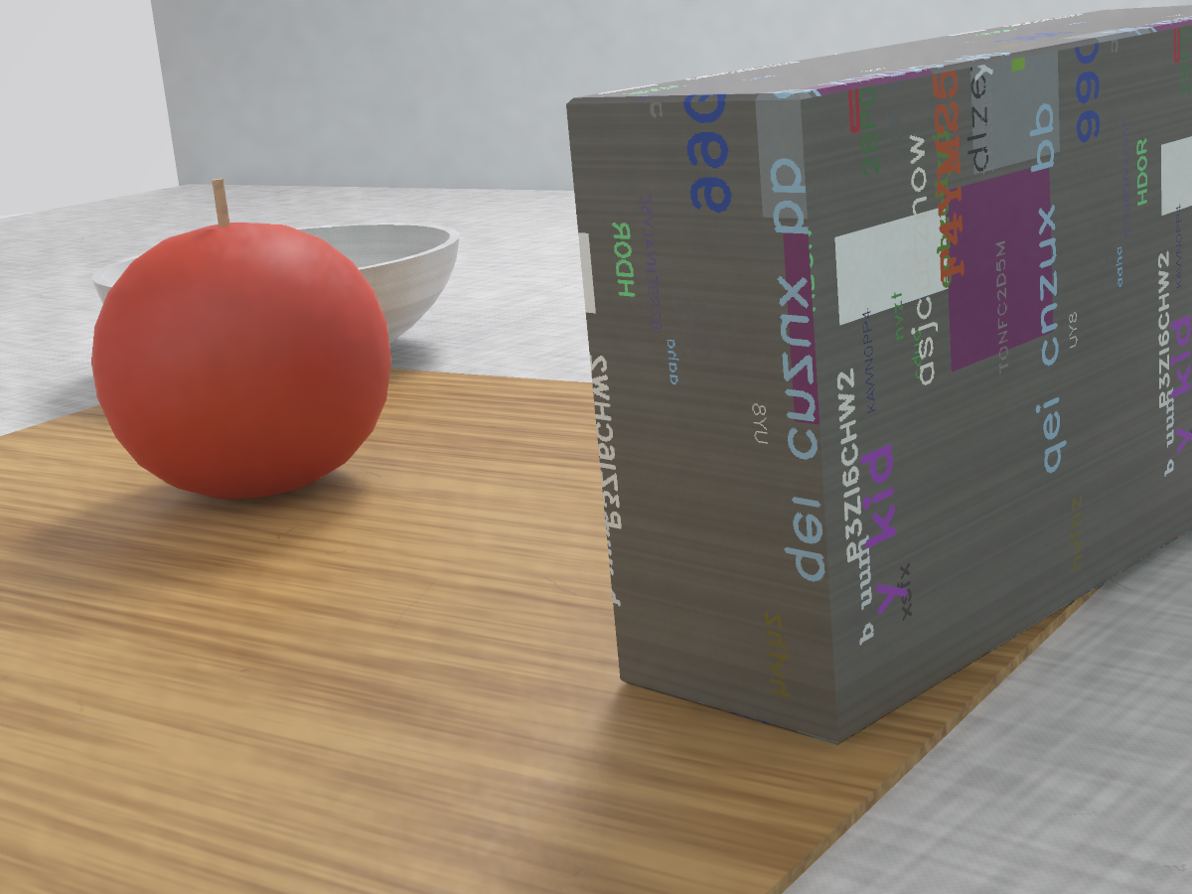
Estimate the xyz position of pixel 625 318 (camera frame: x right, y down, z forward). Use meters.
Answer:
(0.004, -0.018, 0.251)

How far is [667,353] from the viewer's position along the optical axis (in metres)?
0.247

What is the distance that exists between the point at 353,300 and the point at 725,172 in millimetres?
161

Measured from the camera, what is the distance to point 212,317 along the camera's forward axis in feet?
1.181

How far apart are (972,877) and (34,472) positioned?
29.1 centimetres

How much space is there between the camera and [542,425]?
431 mm

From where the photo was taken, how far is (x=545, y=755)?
25.0cm

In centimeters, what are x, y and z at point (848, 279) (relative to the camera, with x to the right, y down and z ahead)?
(3.3, -2.2, 23.2)

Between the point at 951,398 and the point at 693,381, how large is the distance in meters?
0.038

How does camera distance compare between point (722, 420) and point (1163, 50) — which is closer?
point (722, 420)

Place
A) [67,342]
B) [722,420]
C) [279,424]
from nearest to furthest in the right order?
[722,420]
[279,424]
[67,342]

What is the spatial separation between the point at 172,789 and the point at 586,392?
22.7 cm

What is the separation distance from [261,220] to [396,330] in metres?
0.407

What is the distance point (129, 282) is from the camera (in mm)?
372

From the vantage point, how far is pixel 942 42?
29.6cm

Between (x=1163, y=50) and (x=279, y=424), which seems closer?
(x=1163, y=50)

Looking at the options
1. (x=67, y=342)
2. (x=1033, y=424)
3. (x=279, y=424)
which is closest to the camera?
(x=1033, y=424)

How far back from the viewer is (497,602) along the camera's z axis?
313 mm

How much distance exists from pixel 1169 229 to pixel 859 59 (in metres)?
0.064

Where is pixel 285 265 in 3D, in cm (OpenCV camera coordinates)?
(-6.5, -3.8, 36.9)

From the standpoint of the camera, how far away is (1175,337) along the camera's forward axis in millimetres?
301

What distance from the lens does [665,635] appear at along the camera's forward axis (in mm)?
262
